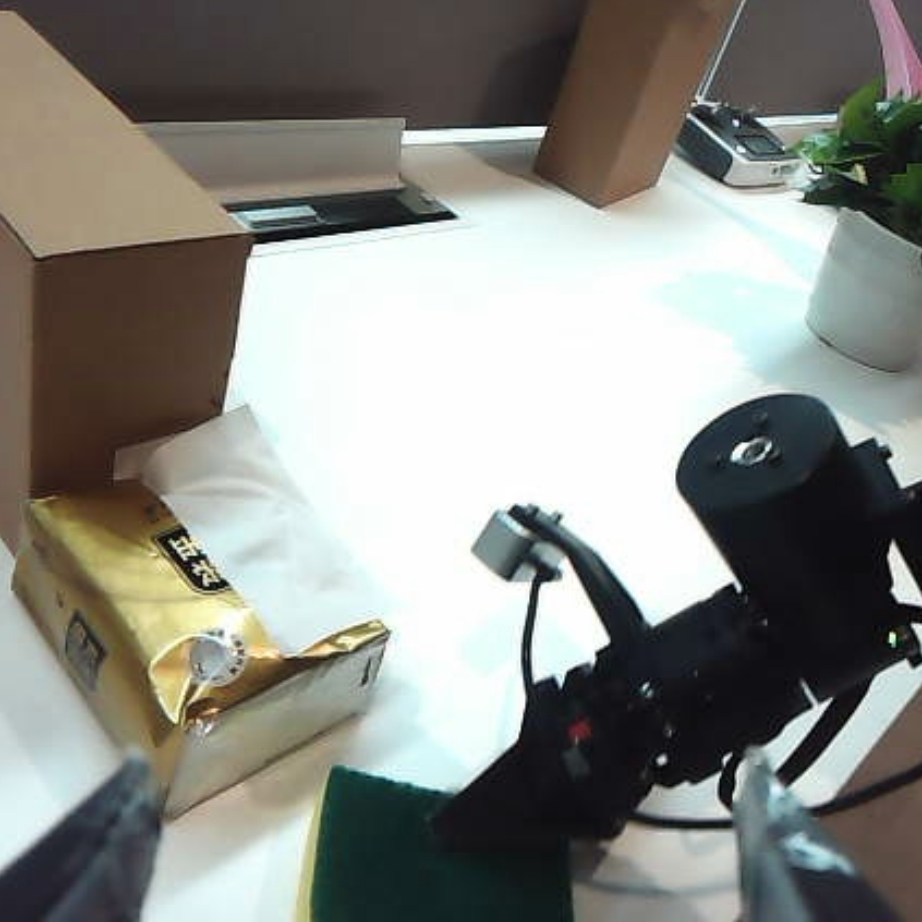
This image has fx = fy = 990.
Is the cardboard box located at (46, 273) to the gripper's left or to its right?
That's left.
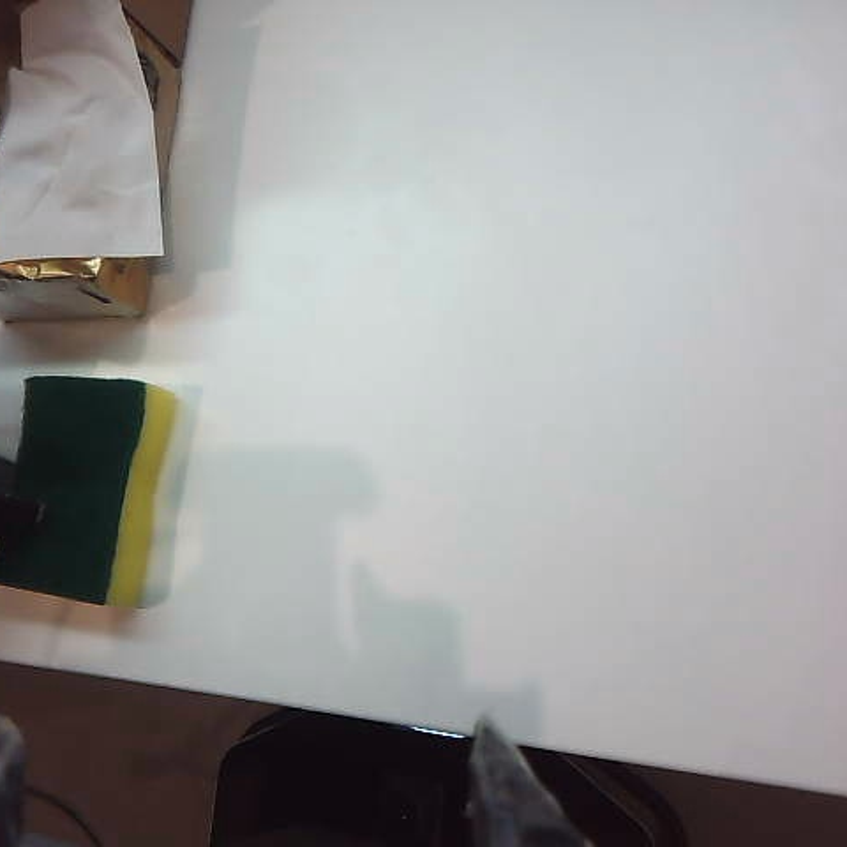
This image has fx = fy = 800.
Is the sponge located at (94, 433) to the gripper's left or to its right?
That's left.
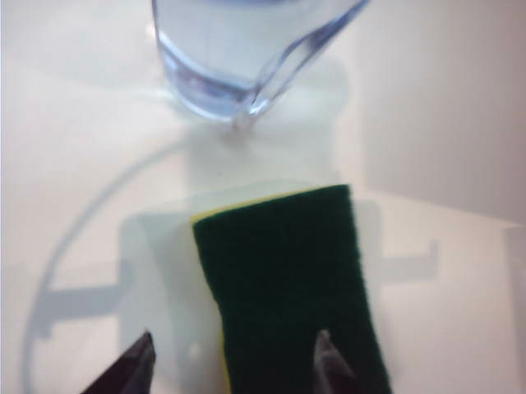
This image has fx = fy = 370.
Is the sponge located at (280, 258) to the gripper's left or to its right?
That's right.
